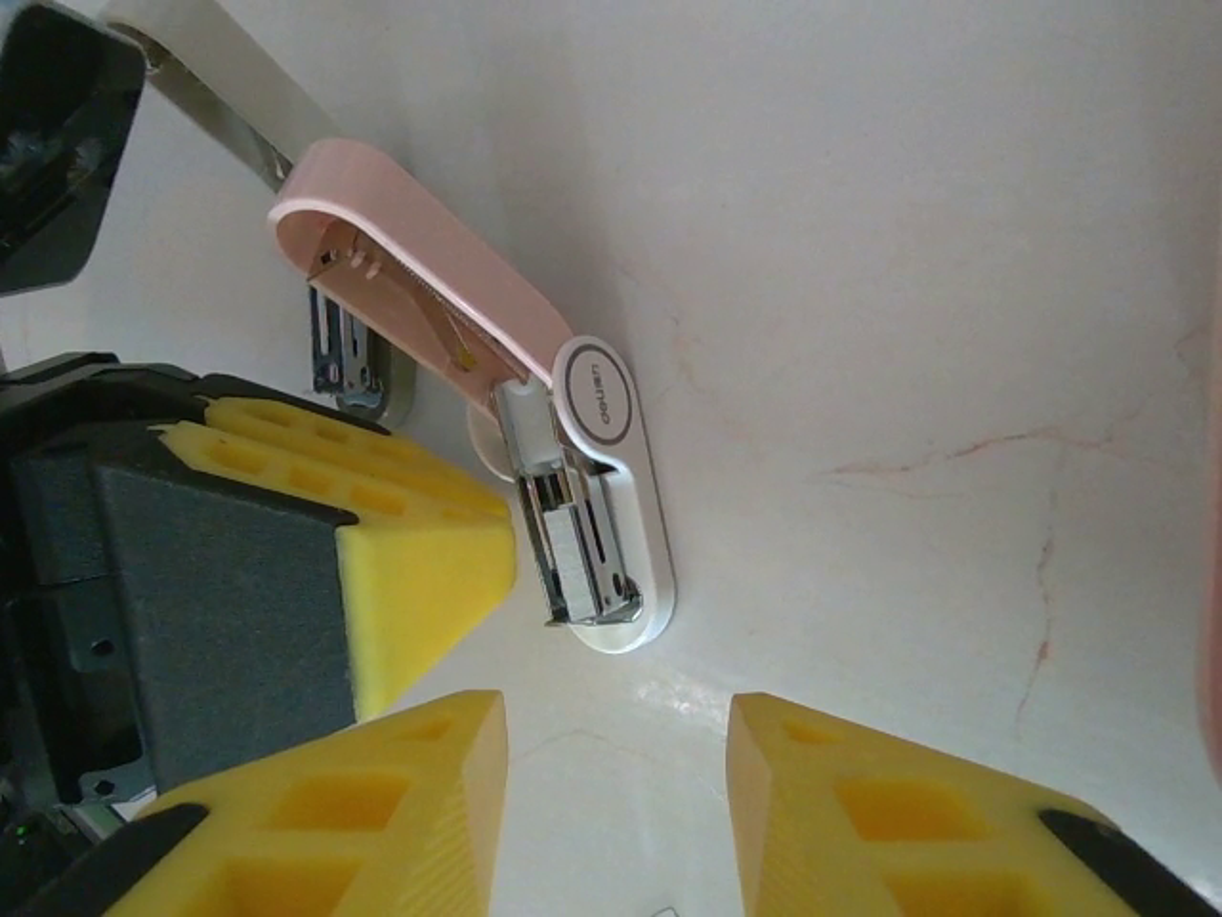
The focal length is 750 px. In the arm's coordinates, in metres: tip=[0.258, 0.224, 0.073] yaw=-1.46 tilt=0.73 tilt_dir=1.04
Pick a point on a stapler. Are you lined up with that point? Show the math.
Stapler: pixel (608, 444)
Where the gripper would land if lowered straight down: (803, 620)
Offset right in the image ≈ -0.036 m
Offset up in the image ≈ 0.033 m
Image right, in the arm's axes = (cos(yaw), sin(yaw)) = (cos(-1.46), sin(-1.46)) = (0.111, -0.994)
Image up, in the arm's axes = (-sin(yaw), cos(yaw)) = (0.994, 0.111)
Move = offset right × image right + offset up × image up = -0.036 × (0.111, -0.994) + 0.033 × (0.994, 0.111) = (0.029, 0.039) m
Goal = tip + move = (0.258, 0.224) + (0.029, 0.039) = (0.287, 0.263) m
Distance to move = √(0.029² + 0.039²) = 0.049 m
Lined up (within 0.02 m)? 0.049 ≥ 0.02, so no
